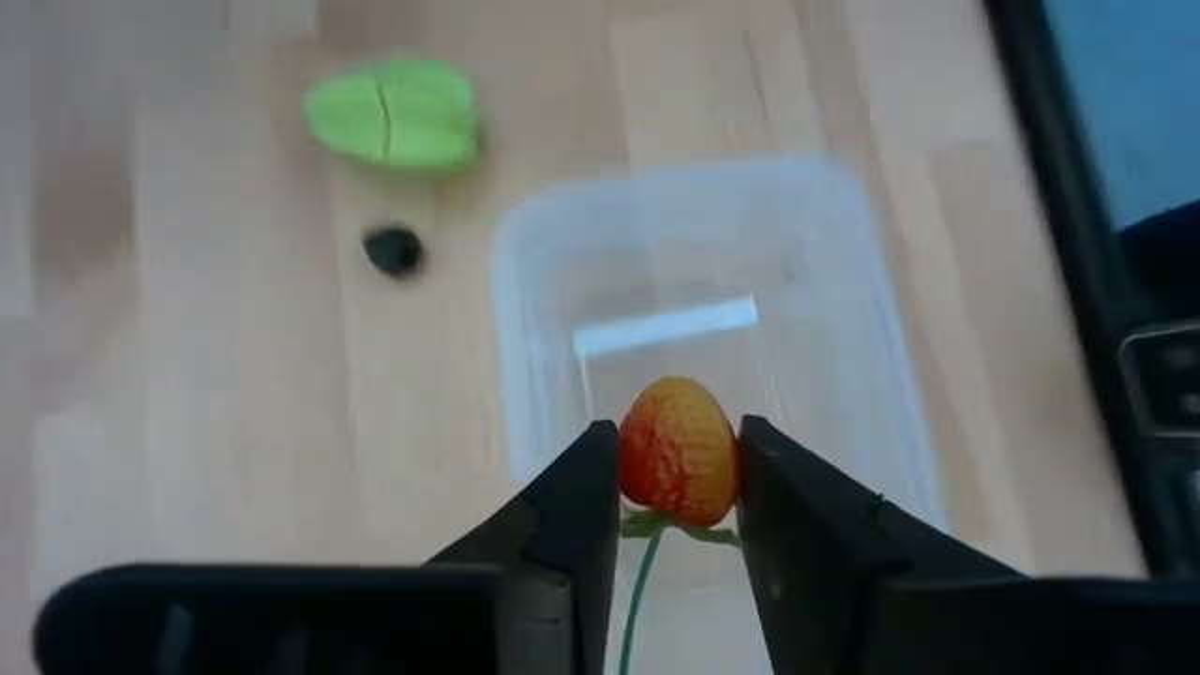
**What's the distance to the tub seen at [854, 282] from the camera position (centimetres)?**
26.6 centimetres

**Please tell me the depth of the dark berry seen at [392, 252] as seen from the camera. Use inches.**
10.1 inches

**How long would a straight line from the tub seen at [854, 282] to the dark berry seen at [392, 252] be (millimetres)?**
200 millimetres

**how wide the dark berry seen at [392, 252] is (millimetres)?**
23 millimetres

